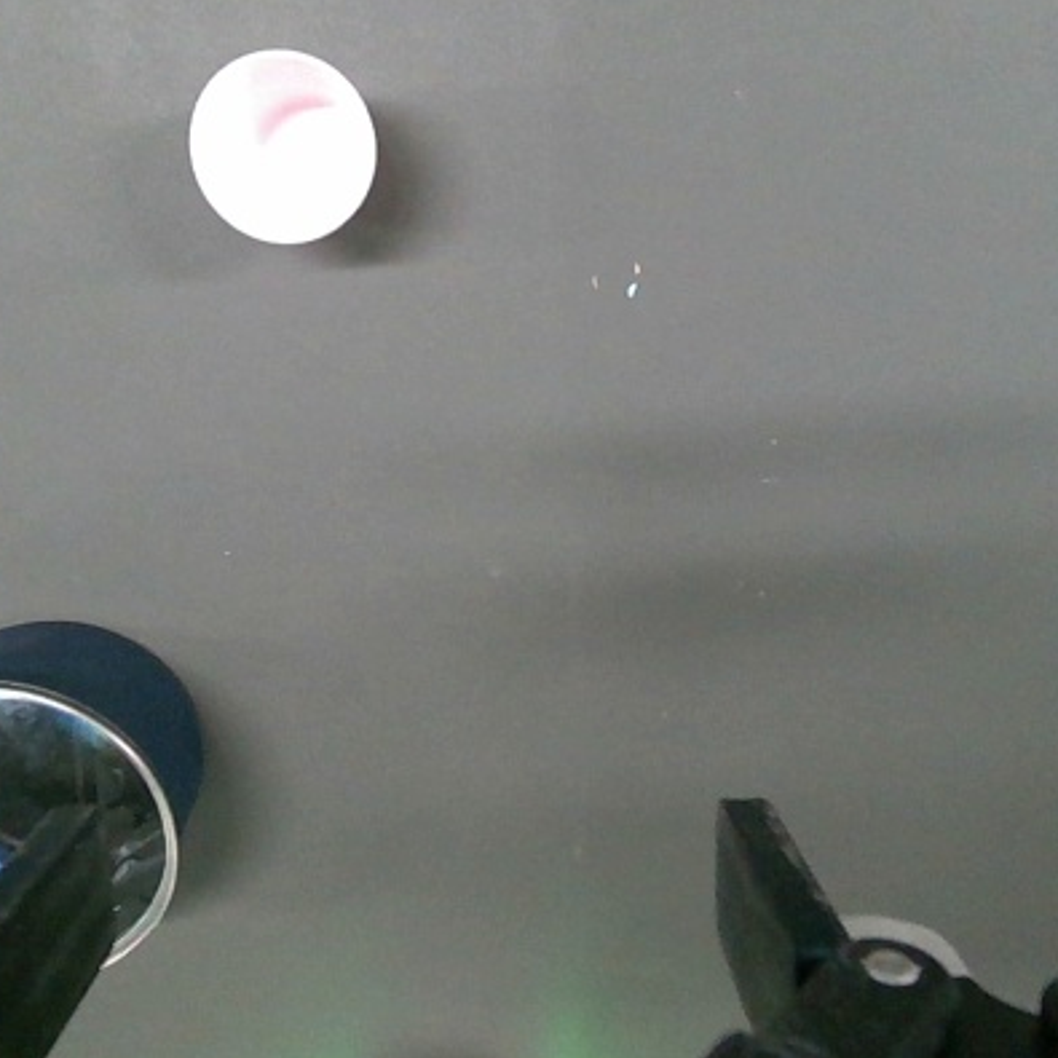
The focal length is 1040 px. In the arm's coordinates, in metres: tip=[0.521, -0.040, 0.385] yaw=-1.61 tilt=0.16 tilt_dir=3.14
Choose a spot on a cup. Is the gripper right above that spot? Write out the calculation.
Cup: at (282, 145)
Going straight down, the gripper lands at: (457, 416)
Offset right in the image ~ -0.076 m
Offset up in the image ~ 0.134 m
Image right, in the arm's axes = (cos(yaw), sin(yaw)) = (cos(-1.61), sin(-1.61)) = (-0.039, -0.999)
Image up, in the arm's axes = (-sin(yaw), cos(yaw)) = (0.999, -0.039)
Move = offset right * image right + offset up * image up = -0.076 * (-0.039, -0.999) + 0.134 * (0.999, -0.039) = (0.137, 0.071) m
Goal = tip + move = (0.521, -0.040) + (0.137, 0.071) = (0.658, 0.031) m
Length of the move = sqrt(0.137**2 + 0.071**2) = 0.154 m
Lined up (within 0.02 m)? 0.154 >= 0.02, so no
